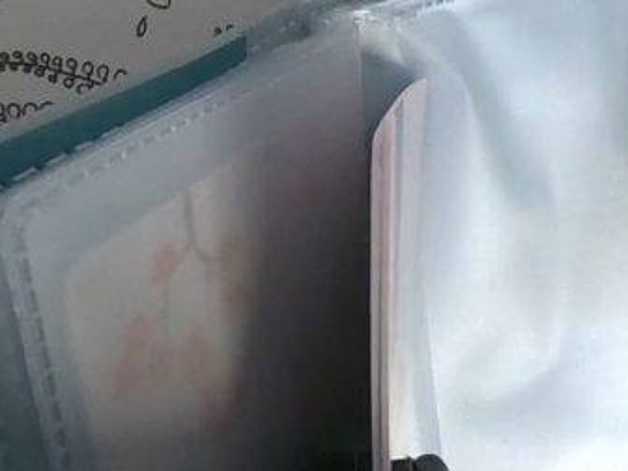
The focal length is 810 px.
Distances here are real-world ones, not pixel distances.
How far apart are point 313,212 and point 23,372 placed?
4.1cm

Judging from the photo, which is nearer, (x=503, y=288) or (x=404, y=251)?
(x=404, y=251)

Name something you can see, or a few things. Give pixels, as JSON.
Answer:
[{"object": "clear sleeves", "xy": [537, 249]}]

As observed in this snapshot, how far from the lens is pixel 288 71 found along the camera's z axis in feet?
0.31

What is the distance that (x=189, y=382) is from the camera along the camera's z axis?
87 millimetres

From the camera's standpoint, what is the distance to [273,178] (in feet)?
0.30

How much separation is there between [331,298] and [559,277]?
50 millimetres

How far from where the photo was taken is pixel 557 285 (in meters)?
0.14

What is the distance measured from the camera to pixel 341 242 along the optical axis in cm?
10.5

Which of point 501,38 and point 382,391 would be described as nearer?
point 382,391

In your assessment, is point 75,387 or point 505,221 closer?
point 75,387

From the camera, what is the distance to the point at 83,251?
72 millimetres

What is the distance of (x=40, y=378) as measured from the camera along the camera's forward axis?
0.07 m

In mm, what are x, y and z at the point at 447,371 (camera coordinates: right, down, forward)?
(21, 21, 127)

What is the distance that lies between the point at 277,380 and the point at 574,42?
0.07 metres

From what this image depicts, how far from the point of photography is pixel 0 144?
8.4cm

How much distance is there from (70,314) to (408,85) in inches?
2.27

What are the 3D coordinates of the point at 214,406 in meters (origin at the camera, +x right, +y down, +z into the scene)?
(-0.011, 0.019, 0.090)
